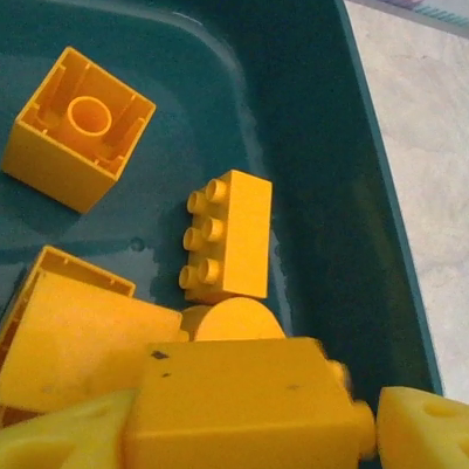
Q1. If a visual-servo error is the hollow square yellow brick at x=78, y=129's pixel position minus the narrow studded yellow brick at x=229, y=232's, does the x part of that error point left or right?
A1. left

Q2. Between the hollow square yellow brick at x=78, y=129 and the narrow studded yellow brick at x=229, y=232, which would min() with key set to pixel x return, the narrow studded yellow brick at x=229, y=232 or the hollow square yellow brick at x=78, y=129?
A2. the hollow square yellow brick

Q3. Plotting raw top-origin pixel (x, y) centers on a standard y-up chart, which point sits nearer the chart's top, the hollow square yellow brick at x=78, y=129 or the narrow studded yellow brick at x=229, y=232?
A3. the narrow studded yellow brick

